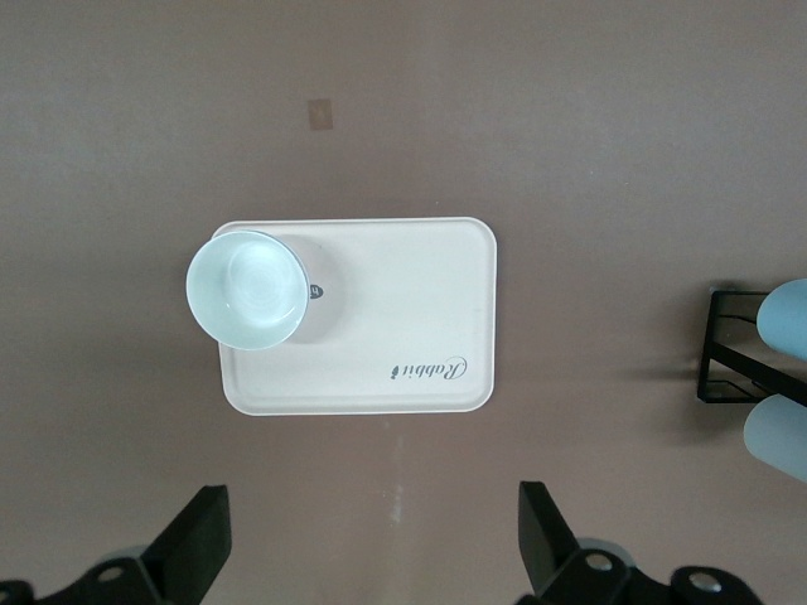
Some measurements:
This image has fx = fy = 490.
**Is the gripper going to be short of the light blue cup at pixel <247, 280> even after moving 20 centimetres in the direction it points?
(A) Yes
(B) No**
A

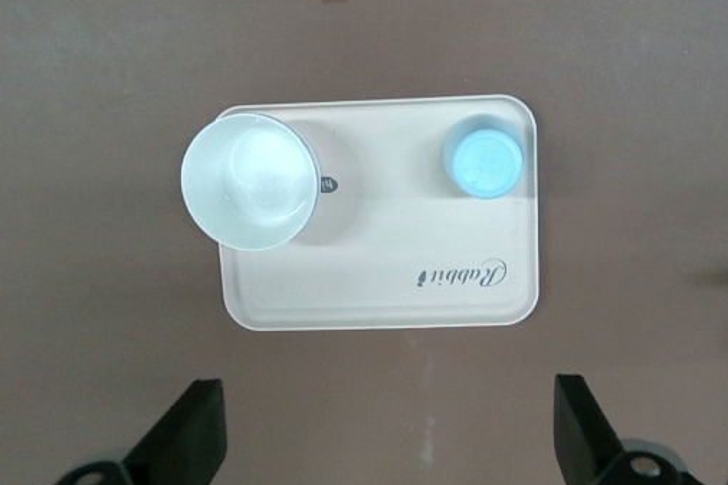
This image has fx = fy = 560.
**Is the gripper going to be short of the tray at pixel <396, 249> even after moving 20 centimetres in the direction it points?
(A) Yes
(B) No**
A

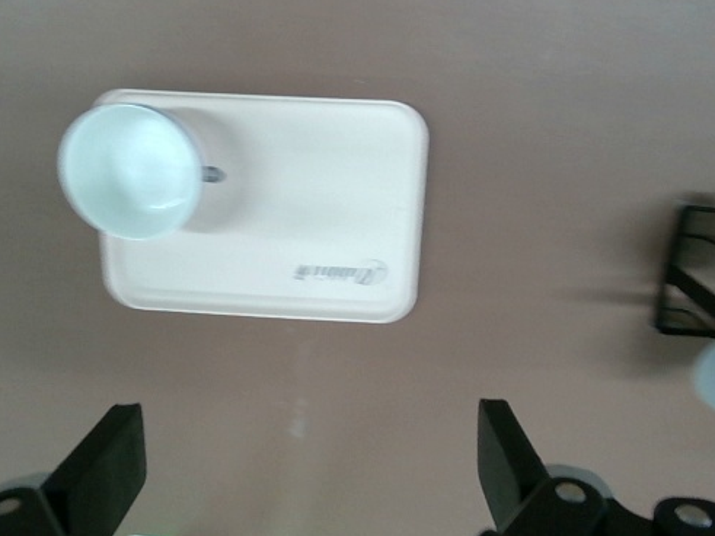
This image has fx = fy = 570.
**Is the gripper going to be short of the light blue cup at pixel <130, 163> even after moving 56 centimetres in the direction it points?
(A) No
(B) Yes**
A

